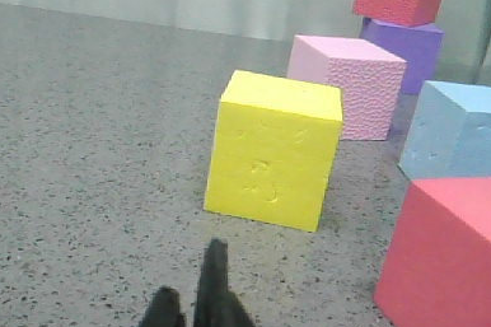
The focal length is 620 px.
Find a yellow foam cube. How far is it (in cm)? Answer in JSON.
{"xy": [279, 126], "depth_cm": 30.1}
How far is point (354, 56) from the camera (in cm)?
43.2
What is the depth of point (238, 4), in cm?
72.0
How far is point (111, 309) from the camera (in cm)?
24.3
